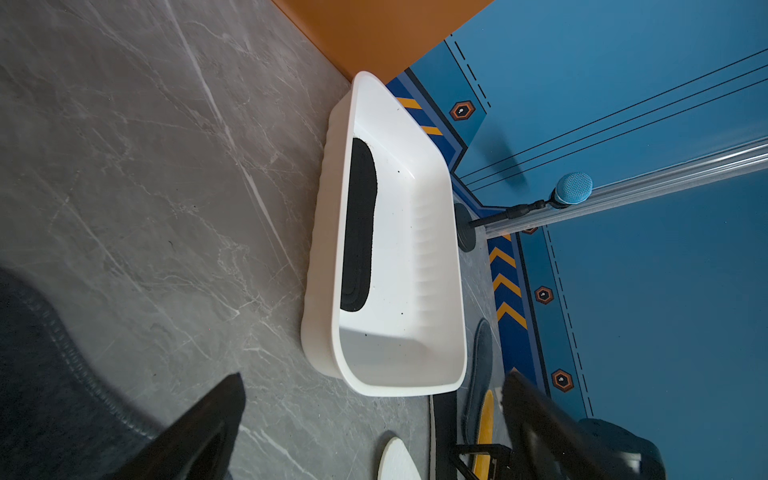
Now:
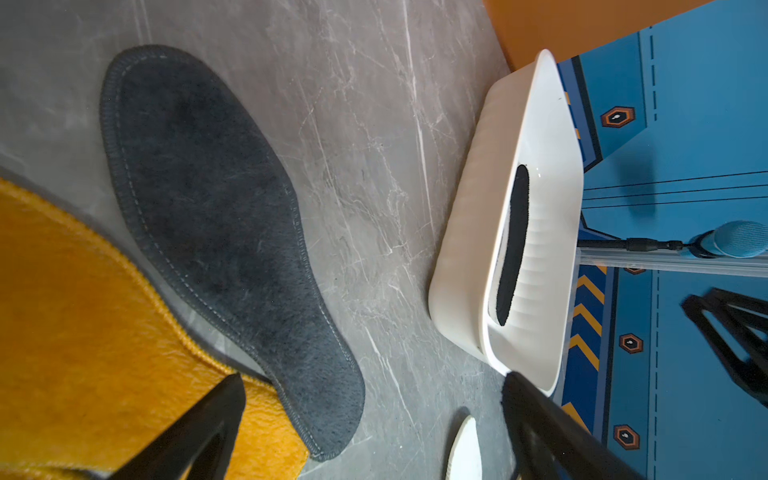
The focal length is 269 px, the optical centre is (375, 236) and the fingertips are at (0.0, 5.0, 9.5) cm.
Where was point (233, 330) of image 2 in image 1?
out of view
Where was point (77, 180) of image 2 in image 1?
out of view
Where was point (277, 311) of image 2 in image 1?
[40, 459]
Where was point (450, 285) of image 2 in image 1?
[312, 324]
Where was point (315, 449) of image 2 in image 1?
out of view
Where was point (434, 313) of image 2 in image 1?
[308, 358]
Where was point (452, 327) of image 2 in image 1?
[325, 367]
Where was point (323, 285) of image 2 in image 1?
[135, 390]
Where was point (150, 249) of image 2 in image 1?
out of view
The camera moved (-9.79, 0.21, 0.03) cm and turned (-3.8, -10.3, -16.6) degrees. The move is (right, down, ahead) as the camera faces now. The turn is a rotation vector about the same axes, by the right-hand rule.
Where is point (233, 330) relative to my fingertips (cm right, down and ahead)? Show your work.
Same point in image 1: out of view, so can't triangulate
Estimated depth ~ 15.0 cm
Right of the camera ~ -8.0 cm
Down from the camera ~ 4.9 cm
From the fingertips = (right, down, depth) - fingertips = (-8.0, 4.9, 15.0) - (0.0, 5.0, 9.5) = (-8.0, -0.1, 5.5) cm
Between the fingers? no
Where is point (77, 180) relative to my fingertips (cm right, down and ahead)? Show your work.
Same point in image 1: out of view, so can't triangulate
Estimated depth ~ 11.7 cm
Right of the camera = (x - centre x) * depth / focal length = (77 - 375) * 11.7 / 269 = -13.0 cm
Down from the camera = (y - centre y) * depth / focal length = (180 - 236) * 11.7 / 269 = -2.4 cm
From the fingertips = (right, down, depth) - fingertips = (-13.0, -2.4, 11.7) - (0.0, 5.0, 9.5) = (-13.0, -7.4, 2.2) cm
Between the fingers? no
